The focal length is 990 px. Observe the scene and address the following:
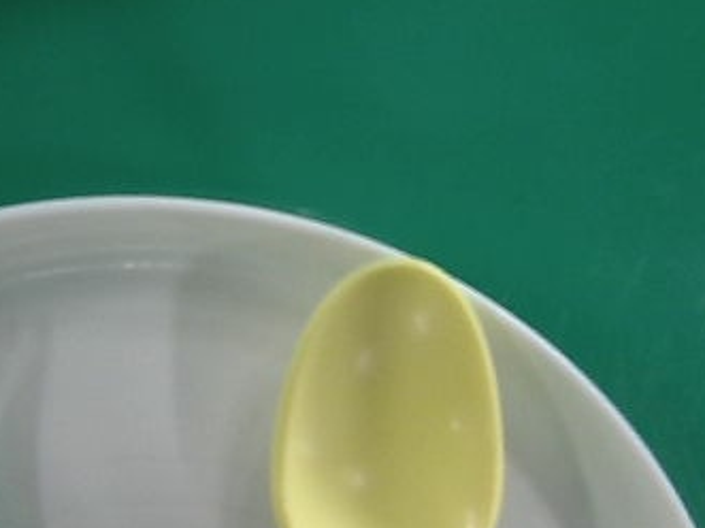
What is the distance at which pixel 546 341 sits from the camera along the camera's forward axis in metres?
0.16

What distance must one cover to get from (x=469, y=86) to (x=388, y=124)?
0.01 meters

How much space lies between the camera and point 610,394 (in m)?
0.17

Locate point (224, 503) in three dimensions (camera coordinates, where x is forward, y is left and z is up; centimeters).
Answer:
(15.9, 2.1, -3.9)

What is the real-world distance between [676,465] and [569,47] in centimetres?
7.3

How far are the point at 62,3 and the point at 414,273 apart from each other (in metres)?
0.07

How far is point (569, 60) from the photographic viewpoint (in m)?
0.16

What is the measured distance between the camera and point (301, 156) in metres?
0.16

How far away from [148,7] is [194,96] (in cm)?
1.5

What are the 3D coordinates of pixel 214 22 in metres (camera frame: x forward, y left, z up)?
(0.155, 0.022, 0.038)

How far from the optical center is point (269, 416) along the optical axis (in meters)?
0.16

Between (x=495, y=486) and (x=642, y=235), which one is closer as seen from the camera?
(x=495, y=486)

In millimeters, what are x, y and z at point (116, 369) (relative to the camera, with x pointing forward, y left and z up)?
(155, 37, -17)

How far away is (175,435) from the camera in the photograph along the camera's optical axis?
15.7 cm

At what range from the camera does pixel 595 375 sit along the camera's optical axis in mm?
168

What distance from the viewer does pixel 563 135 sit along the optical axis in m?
0.16

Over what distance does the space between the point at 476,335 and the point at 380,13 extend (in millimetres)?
53

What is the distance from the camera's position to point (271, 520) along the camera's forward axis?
16.0 cm
